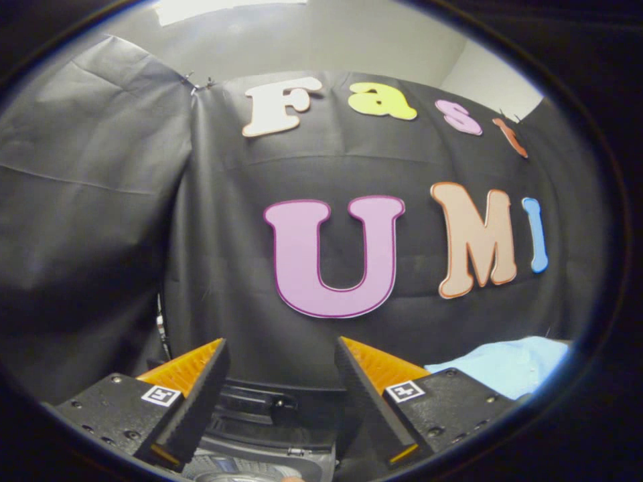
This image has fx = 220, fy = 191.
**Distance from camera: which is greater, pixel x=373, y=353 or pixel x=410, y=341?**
pixel x=410, y=341

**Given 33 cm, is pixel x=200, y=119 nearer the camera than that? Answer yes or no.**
no

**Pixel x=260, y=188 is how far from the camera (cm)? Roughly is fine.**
50 cm

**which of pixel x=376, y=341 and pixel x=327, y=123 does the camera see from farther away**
pixel x=327, y=123

